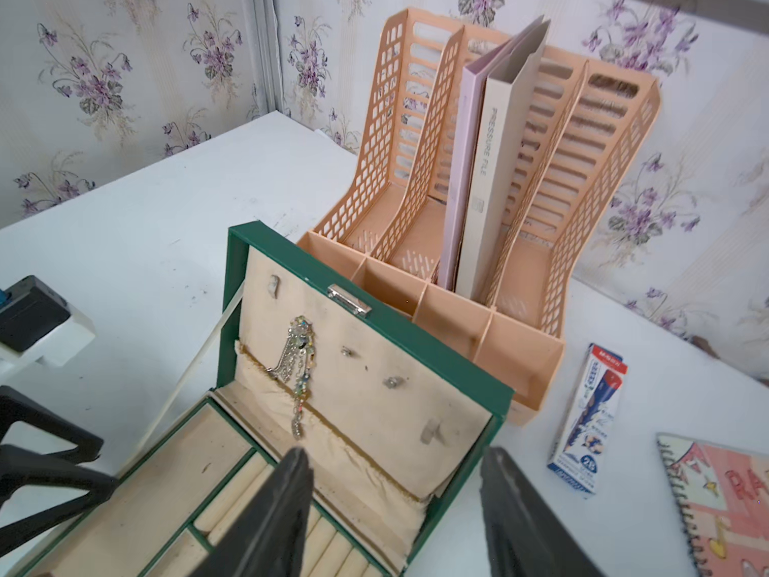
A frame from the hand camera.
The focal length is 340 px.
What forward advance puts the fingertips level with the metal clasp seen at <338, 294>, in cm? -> 13.6 cm.
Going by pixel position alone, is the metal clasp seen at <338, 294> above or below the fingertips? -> Above.
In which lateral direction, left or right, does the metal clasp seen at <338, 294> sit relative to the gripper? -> Left.
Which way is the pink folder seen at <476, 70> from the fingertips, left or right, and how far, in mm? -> Right: 64 mm.
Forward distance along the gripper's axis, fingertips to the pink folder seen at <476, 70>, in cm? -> 23.7 cm.
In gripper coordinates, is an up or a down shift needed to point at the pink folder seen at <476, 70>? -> Up.
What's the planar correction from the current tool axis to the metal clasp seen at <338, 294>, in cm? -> Left: 3.7 cm, down: 2.8 cm.
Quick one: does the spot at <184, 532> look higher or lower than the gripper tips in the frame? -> Lower.
